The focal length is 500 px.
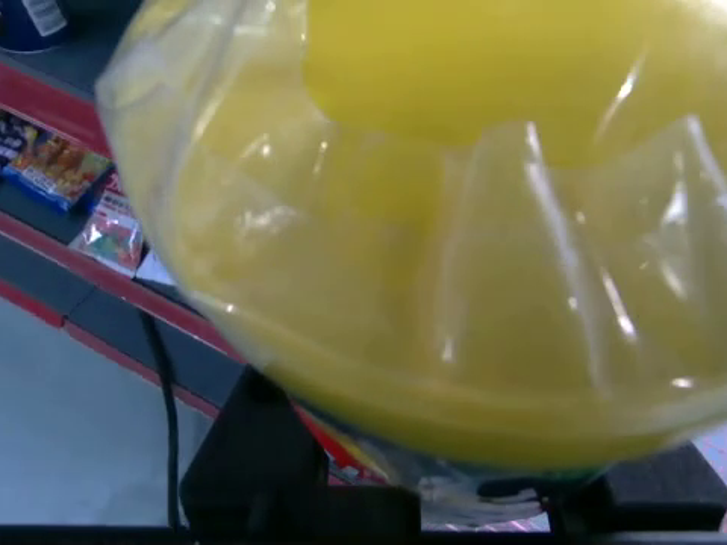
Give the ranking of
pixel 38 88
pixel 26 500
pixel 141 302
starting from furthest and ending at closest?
pixel 26 500, pixel 141 302, pixel 38 88

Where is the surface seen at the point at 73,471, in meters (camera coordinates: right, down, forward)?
(-0.643, 0.444, 1.138)

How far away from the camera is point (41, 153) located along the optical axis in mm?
899

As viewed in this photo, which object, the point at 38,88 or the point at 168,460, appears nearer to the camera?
the point at 38,88

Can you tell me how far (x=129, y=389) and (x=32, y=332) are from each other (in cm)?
30.8

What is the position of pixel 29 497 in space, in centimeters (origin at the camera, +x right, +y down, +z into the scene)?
(-72.2, 48.8, 111.5)

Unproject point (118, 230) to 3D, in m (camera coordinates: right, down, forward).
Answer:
(-0.393, -0.066, 0.824)

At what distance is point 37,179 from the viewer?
86.9 cm

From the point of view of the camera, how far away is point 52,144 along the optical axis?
0.906m

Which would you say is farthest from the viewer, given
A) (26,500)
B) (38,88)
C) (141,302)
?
(26,500)

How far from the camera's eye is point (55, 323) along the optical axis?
47.74 inches

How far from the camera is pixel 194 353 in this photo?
115.3 cm

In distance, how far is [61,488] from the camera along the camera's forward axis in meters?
1.122

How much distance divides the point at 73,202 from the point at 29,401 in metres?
0.631

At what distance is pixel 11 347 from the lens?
1.273m

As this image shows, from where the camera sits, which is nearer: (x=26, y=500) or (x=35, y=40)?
(x=35, y=40)

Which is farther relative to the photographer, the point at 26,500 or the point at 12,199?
the point at 26,500

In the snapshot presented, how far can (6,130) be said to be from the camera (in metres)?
0.955

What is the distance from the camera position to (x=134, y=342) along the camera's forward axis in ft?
3.832

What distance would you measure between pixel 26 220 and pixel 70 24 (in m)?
0.534

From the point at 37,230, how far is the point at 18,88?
0.493m

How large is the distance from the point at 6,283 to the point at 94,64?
106.2 centimetres

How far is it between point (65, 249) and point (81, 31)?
484 millimetres
